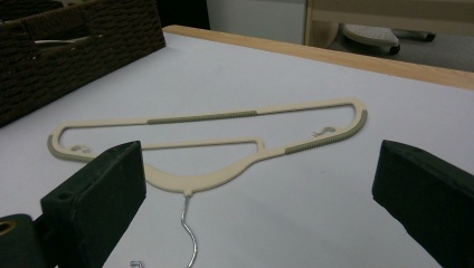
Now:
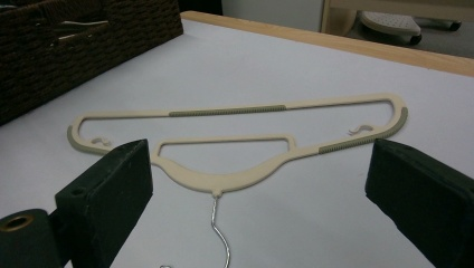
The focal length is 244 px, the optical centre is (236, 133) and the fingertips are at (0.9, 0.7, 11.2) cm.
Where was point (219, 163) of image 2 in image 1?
[192, 165]
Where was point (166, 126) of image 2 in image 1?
[143, 133]
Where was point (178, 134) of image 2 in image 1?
[155, 140]
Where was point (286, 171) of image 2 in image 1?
[255, 171]
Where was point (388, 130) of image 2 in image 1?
[348, 130]
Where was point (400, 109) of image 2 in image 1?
[361, 112]
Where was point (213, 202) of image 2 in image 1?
[184, 201]
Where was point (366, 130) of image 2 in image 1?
[329, 131]
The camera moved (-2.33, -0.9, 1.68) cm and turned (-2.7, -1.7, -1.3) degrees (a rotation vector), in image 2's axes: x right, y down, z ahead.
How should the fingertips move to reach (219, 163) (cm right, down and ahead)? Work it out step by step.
In image 1: (192, 165)
Lens distortion: small
Without the rotation = (192, 165) rotated by (2.7, 1.7, 1.3) degrees = (199, 152)
Disparity in x = 199 - 219 = -20 px
Pixels from centre = 199 - 236 = -37 px
Depth = (focal length × move right - pixels from centre × move ahead) / disparity = (244 × (-2.33) - (-37) × 1.68) / (-20) = (-568.52 - (-62.16)) / (-20) = -506.36 / (-20) = 25.3 cm
Right of the camera = (x - centre x) × depth / focal length = (219 - 236) × 25.3 / 244 = -1.8 cm
Down from the camera = (y - centre y) × depth / focal length = (163 - 133) × 25.3 / 244 = 3.1 cm
From the fingertips = (right, down, depth) - fingertips = (-1.8, 3.1, 25.3) - (0.9, 0.7, 11.2) = (-2.7, 2.4, 14.1) cm
Between the fingers? no
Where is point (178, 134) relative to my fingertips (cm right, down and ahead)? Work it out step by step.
In image 1: (155, 140)
Lens distortion: small
Without the rotation = (155, 140) rotated by (2.7, 1.7, 1.3) degrees = (163, 127)
Disparity in x = 163 - 178 = -15 px
Pixels from centre = 163 - 236 = -73 px
Depth = (focal length × move right - pixels from centre × move ahead) / disparity = (244 × (-2.33) - (-73) × 1.68) / (-15) = (-568.52 - (-122.64)) / (-15) = -445.88 / (-15) = 29.7 cm
Right of the camera = (x - centre x) × depth / focal length = (178 - 236) × 29.7 / 244 = -7.1 cm
Down from the camera = (y - centre y) × depth / focal length = (134 - 133) × 29.7 / 244 = 0.1 cm
From the fingertips = (right, down, depth) - fingertips = (-7.1, 0.1, 29.7) - (0.9, 0.7, 11.2) = (-8.0, -0.6, 18.5) cm
Between the fingers? no
